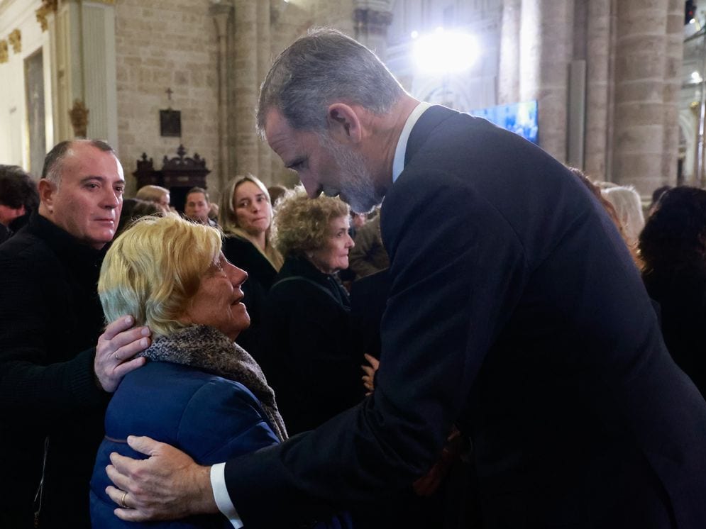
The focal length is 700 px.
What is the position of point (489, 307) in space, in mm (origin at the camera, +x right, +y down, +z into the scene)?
(266, 83, 1352)

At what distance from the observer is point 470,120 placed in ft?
5.19

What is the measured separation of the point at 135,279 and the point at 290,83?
0.66m

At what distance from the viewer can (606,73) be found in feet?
29.7

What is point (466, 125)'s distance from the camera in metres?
1.56

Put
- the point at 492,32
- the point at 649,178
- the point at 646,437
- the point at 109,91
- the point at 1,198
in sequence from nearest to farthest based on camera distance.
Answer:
1. the point at 646,437
2. the point at 1,198
3. the point at 649,178
4. the point at 109,91
5. the point at 492,32

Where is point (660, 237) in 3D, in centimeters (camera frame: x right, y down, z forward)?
(152, -13, 344)

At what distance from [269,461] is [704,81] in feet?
51.7

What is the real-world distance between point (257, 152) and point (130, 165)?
8.32 ft

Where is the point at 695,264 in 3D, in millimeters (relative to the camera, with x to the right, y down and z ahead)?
(1663, 2, 3391)

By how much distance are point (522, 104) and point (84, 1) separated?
8.55 m

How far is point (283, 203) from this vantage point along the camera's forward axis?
12.3 feet

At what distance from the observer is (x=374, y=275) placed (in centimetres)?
322

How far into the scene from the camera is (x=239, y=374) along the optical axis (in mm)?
1745

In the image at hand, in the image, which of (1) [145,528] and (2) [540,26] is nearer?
(1) [145,528]

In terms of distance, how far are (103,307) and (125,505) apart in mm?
575

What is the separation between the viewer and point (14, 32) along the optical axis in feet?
57.4

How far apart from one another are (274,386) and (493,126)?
7.12 ft

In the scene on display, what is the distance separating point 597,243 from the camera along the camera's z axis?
149 centimetres

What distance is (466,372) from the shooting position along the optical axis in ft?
4.47

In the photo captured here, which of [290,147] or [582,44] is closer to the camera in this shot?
[290,147]

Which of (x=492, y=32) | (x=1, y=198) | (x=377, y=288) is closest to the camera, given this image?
(x=377, y=288)
